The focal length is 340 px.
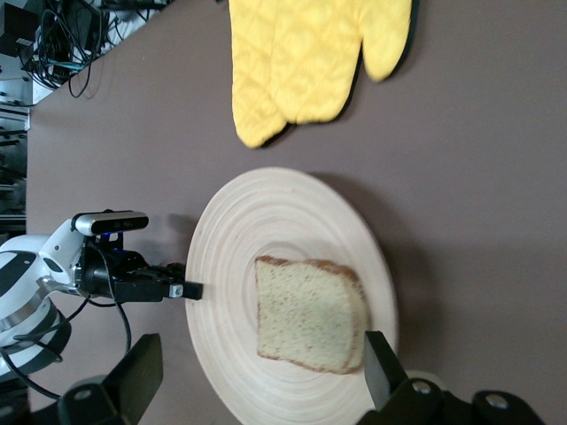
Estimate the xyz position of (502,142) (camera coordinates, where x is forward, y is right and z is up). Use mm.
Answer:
(267, 171, 56)

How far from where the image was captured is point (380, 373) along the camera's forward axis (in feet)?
0.397

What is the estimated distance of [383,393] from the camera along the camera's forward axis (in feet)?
0.389

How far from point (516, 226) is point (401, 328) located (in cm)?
13.5

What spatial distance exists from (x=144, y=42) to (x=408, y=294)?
0.628 metres

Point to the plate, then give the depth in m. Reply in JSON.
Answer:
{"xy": [230, 265], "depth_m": 0.443}

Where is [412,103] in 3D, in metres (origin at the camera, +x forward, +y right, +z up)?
(0.313, 0.116, 0.102)

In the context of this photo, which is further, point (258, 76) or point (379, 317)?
point (258, 76)

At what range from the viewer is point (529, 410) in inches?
3.63

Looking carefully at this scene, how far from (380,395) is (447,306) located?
20.5 cm

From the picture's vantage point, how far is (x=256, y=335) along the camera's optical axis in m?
0.419

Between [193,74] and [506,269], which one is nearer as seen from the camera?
[506,269]

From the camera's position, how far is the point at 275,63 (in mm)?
392

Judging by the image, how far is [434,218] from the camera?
0.302 meters

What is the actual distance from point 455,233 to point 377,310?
0.094 meters

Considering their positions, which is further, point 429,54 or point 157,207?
point 157,207

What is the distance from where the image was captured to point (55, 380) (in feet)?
3.129

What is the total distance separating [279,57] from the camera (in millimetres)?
387
